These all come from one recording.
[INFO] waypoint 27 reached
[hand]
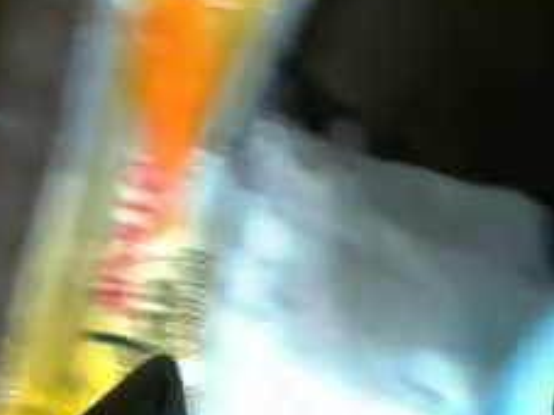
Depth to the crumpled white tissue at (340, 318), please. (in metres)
0.144 m

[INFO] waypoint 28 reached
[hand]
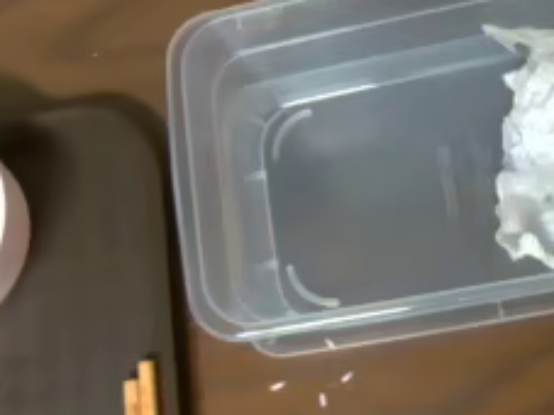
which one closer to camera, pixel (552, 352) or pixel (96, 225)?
pixel (552, 352)

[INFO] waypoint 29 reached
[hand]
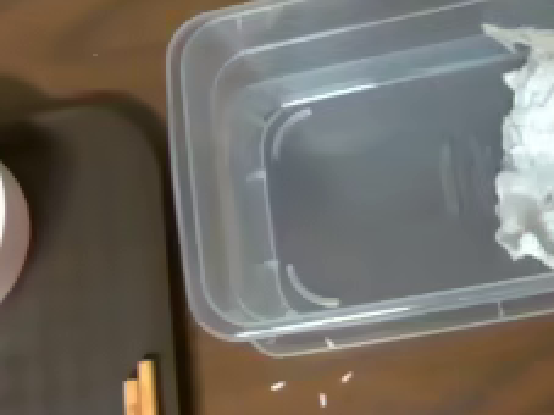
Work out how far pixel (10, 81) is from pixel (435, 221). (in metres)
0.253 m

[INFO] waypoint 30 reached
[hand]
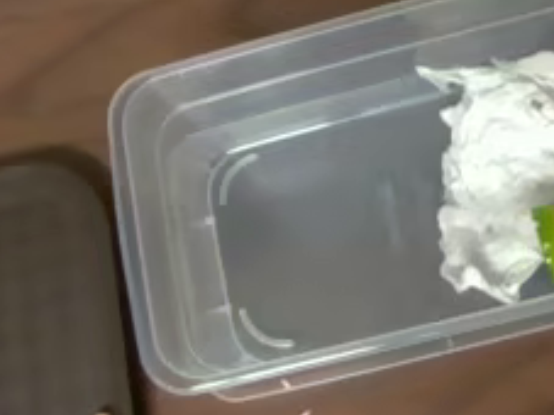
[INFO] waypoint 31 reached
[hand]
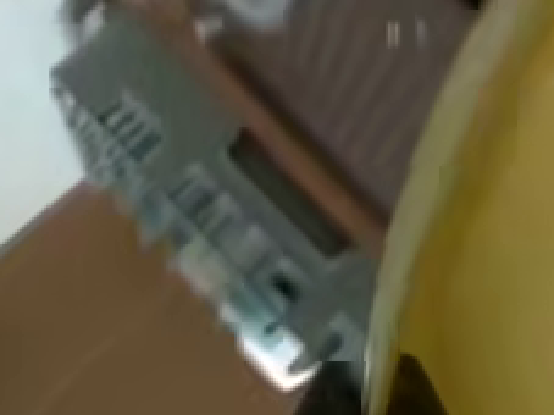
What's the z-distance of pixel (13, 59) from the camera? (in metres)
0.803 m

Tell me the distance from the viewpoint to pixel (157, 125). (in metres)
0.744 m

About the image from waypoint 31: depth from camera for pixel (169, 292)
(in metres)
1.269 m

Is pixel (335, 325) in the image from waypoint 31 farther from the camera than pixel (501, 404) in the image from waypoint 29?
yes

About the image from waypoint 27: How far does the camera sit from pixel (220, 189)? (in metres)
0.147 m

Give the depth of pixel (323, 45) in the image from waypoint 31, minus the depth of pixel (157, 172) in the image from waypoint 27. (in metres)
0.333 m

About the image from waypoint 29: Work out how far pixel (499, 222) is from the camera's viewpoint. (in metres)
0.373 m

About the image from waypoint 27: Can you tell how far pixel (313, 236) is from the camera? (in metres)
0.144 m

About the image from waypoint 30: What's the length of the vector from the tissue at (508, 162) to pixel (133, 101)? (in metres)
0.177 m

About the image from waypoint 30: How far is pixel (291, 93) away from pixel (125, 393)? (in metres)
0.169 m

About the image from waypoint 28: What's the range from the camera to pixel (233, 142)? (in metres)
0.403 m

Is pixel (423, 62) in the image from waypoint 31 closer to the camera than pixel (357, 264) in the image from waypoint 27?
no

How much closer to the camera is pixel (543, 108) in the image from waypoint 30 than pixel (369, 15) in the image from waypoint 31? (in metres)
0.062 m

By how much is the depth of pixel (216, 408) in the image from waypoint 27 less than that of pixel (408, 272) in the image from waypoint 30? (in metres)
0.241 m

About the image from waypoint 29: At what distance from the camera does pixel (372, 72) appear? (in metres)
0.393 m

